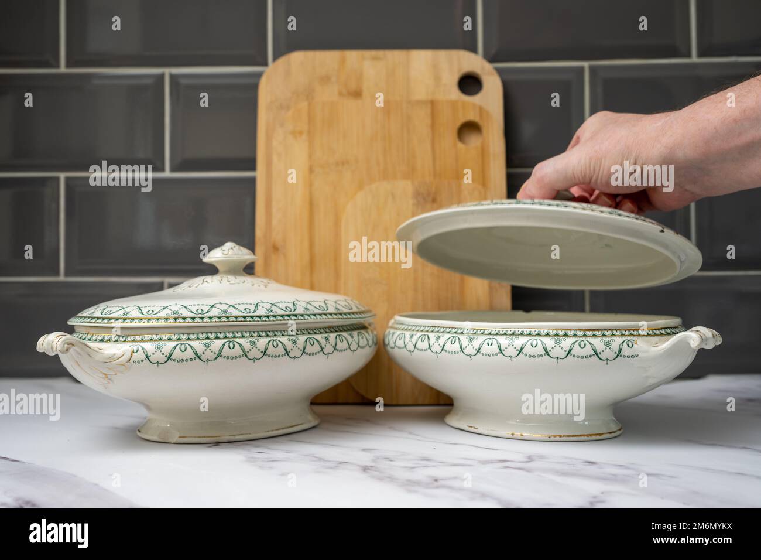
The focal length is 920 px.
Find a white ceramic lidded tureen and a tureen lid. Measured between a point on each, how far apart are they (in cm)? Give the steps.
White ceramic lidded tureen: pixel (220, 352), depth ~ 65.4 cm
Tureen lid: pixel (226, 301), depth ~ 67.4 cm
Difference in the image plane ~ 3.6 cm
Depth difference = 67.4 - 65.4 = 2.0 cm
Straight-line distance = sqrt(difference in the image plane**2 + depth difference**2) = sqrt(3.6**2 + 2.0**2) = 4.1 cm
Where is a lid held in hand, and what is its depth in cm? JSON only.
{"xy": [552, 245], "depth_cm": 81.0}
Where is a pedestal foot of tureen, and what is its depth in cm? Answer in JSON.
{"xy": [227, 427], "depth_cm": 70.0}
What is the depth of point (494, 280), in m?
0.845
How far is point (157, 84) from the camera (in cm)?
95.3
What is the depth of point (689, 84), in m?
0.942
